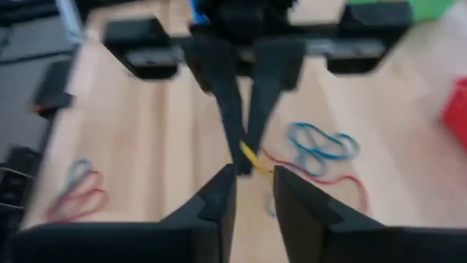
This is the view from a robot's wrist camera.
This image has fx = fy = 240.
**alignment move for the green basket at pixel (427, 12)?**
About 11.3 inches right and 4.0 inches up.

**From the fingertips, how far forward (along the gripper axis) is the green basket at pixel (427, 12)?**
Roughly 12.2 inches.

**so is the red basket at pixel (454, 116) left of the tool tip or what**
no

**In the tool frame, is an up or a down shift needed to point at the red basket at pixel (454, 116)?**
It's down.

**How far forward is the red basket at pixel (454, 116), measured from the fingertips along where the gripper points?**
Around 6.6 inches forward.

